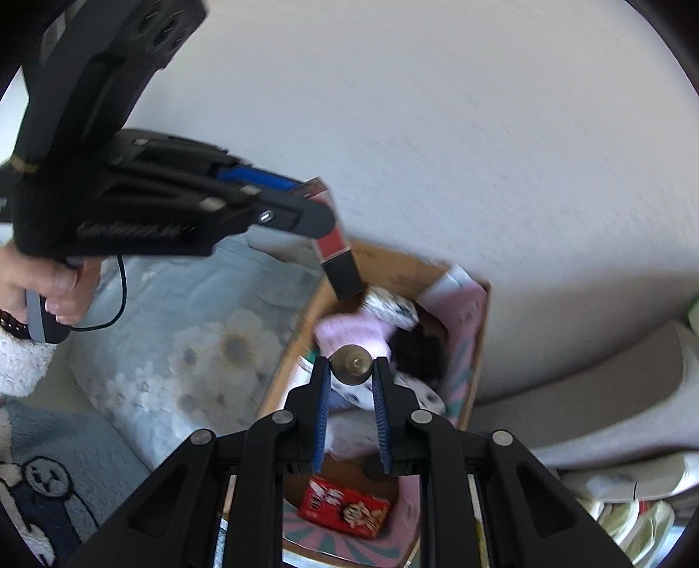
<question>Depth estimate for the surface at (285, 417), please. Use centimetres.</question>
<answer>The camera sees the surface at (285, 417) at a depth of 7.6cm.</answer>
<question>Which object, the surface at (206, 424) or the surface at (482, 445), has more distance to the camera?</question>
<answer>Checking the surface at (206, 424) against the surface at (482, 445), the farther from the camera turns out to be the surface at (206, 424).</answer>
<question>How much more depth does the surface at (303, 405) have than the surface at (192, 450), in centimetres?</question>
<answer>From the camera, the surface at (303, 405) is more distant than the surface at (192, 450) by 2.8cm.</answer>
